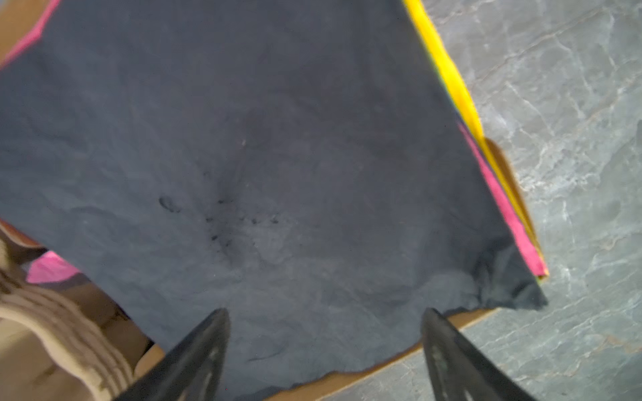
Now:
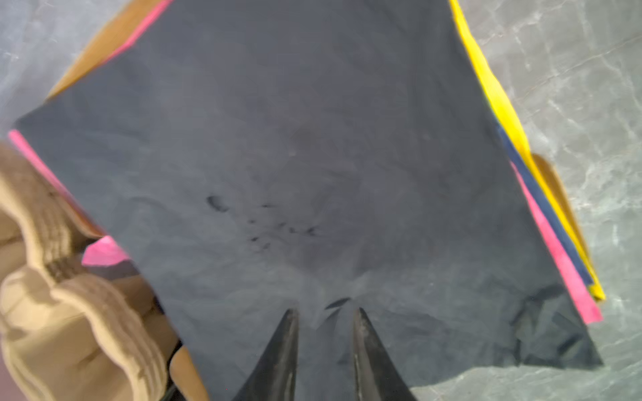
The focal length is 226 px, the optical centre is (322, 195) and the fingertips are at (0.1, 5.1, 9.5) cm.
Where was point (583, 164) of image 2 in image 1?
[537, 144]
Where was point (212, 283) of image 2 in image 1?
[177, 287]
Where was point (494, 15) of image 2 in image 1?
out of view
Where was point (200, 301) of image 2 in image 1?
[168, 307]
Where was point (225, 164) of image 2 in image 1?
[171, 161]
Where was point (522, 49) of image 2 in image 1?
[481, 29]
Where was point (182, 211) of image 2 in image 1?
[132, 216]
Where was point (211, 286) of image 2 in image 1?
[177, 290]
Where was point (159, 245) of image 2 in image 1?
[113, 255]
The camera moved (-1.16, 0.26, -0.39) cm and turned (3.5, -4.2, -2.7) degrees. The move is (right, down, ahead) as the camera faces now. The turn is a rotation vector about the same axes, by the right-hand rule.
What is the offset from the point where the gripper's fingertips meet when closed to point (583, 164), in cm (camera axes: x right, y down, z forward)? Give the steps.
Same point in image 1: (537, 144)
Lens distortion: small
Corrected for the turn = (537, 144) rotated by (-3.5, 4.2, 2.7) degrees = (570, 166)
Parallax in x = 570 − 583 = -13 px
Pixels from centre = 570 − 322 = 248 px
Depth = (focal length × move right − pixels from centre × move ahead) ÷ parallax = (226 × (-1.16) − 248 × (-0.39)) ÷ (-13) = (-262.16 − (-96.72)) ÷ (-13) = -165.44 ÷ (-13) = 12.7 cm
Right of the camera ≈ 14.8 cm
Down from the camera ≈ -1.6 cm
Offset = (right, down, depth) − fingertips = (14.8, -1.6, 12.7) − (0.1, 5.1, 9.5) = (14.7, -6.7, 3.2) cm
Between the fingers? no
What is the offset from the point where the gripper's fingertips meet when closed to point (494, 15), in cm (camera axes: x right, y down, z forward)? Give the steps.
Same point in image 1: out of view, so can't triangulate
Depth ≈ 12.4 cm
Right of the camera ≈ 9.5 cm
Down from the camera ≈ -9.2 cm
Offset = (right, down, depth) − fingertips = (9.5, -9.2, 12.4) − (0.1, 5.1, 9.5) = (9.4, -14.3, 2.9) cm
Between the fingers? no
